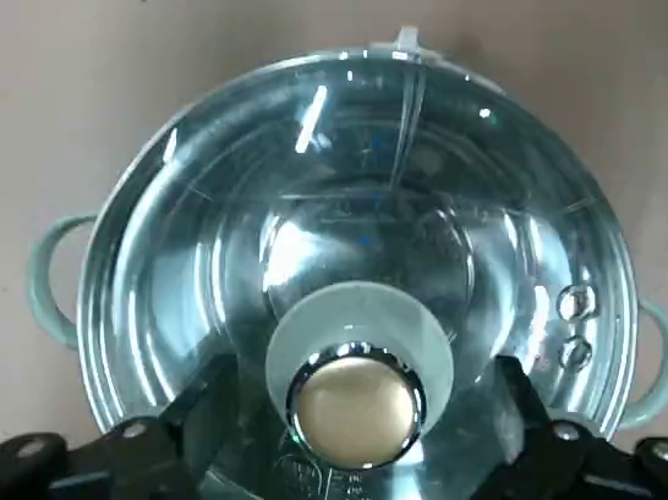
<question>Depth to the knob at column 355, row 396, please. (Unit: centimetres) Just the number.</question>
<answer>13.2</answer>
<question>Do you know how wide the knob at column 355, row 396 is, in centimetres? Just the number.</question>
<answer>5.7</answer>
